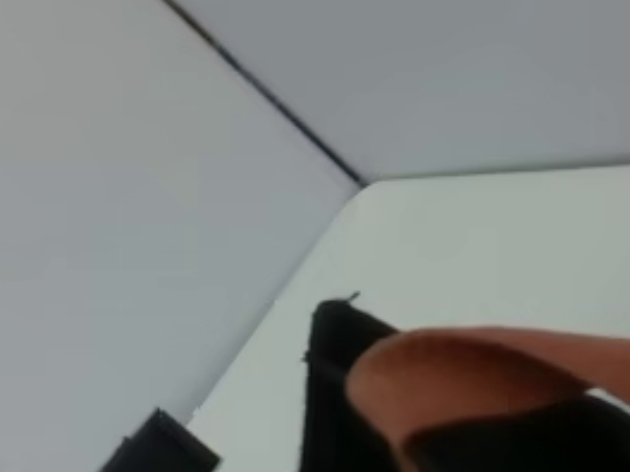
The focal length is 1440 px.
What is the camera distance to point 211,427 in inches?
30.93

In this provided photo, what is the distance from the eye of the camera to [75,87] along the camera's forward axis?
80.5 centimetres

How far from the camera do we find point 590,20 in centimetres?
57.2

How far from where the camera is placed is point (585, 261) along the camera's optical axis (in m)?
0.615

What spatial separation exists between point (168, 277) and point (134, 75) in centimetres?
11.5

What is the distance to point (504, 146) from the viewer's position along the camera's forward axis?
0.702m

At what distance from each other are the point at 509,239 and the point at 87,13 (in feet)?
0.913

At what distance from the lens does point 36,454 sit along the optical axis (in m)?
0.803

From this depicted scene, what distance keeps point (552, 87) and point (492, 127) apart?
6.8cm

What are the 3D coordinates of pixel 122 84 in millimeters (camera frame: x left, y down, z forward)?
(106, -84, 816)

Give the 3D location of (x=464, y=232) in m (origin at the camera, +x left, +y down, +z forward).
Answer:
(-0.074, -0.002, 0.717)

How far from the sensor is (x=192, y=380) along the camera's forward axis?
33.10 inches

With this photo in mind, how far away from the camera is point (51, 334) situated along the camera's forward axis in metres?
0.804

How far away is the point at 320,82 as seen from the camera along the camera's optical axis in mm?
766

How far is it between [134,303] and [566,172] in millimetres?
273

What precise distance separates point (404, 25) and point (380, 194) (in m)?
0.178

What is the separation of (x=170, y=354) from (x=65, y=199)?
4.23 inches

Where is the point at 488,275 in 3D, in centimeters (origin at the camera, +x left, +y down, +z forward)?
(-8.0, 1.8, 66.9)
